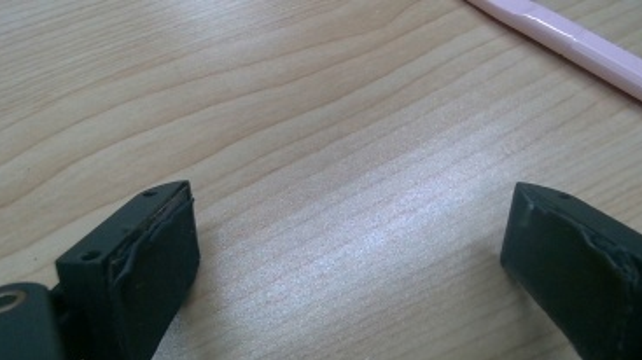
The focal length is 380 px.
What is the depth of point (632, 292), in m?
0.061
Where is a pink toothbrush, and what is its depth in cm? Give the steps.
Pixel: (604, 58)
Endpoints: (582, 65), (599, 36)
Apparent span = sqrt((599 - 582)**2 + (65 - 36)**2) = 34 px
Physical span ~ 1.2 cm
Depth = focal length * physical span / apparent span = 380 * 1.2 / 34 = 13.4 cm
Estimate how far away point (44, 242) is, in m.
0.104
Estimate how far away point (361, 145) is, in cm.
11.8
